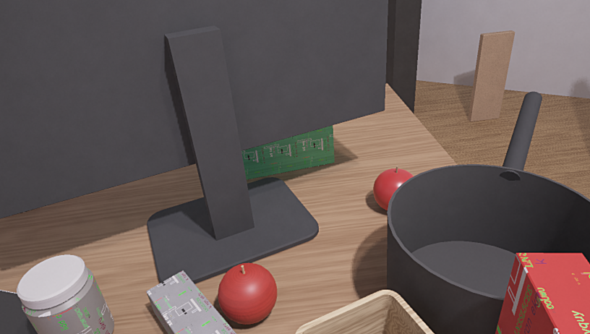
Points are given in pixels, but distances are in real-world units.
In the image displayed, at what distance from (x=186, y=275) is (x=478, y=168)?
35.5cm

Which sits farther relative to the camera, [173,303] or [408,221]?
[408,221]

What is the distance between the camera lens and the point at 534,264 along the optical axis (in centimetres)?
25.0

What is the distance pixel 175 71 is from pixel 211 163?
0.119 m

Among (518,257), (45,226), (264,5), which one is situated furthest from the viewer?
(45,226)

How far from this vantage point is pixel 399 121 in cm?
83.9

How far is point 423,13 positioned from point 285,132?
236.2cm

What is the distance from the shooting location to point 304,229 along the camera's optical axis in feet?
1.824

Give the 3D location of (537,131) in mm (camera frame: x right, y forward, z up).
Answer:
(1216, 2041, 180)

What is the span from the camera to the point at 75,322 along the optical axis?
0.396 meters

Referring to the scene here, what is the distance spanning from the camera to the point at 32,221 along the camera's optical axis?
0.644m

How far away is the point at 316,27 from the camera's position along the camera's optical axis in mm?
502

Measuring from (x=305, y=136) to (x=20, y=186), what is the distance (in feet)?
1.320

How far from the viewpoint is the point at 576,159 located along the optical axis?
70.65 inches

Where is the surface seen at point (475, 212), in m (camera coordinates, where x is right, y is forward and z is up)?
(0.219, 0.495, -0.056)

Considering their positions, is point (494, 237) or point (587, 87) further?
point (587, 87)

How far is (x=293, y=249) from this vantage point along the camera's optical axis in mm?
539
